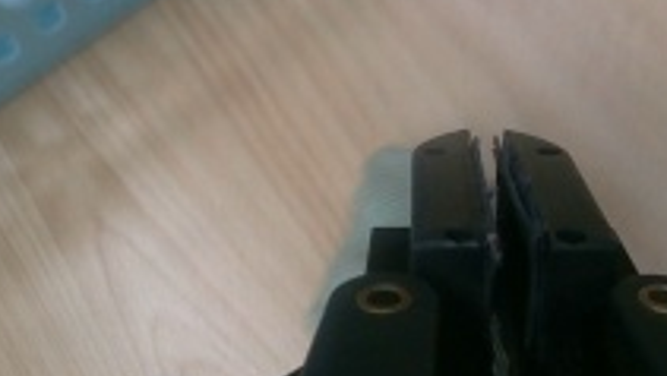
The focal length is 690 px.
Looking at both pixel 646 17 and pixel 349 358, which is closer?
pixel 349 358

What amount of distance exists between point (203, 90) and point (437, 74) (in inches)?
2.70

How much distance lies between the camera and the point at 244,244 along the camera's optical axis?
0.19 m

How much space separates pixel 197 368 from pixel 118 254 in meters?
0.04

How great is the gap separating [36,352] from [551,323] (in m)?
0.16

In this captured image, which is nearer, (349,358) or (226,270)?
(349,358)

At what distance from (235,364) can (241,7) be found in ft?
0.34

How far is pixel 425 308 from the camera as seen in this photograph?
7.3 cm

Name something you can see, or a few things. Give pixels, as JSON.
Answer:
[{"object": "green sock", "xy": [371, 213]}]

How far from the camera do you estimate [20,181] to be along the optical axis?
20.8 centimetres

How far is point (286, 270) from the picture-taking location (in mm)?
190

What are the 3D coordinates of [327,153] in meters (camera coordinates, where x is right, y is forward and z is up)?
(-0.001, 0.195, 0.010)

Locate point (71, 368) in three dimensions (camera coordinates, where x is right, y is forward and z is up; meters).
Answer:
(-0.069, 0.193, -0.048)

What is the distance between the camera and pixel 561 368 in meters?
0.08

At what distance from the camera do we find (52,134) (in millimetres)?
210

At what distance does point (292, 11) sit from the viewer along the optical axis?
207 millimetres

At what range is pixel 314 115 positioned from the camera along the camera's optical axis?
0.651 ft

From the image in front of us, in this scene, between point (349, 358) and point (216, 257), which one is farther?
point (216, 257)
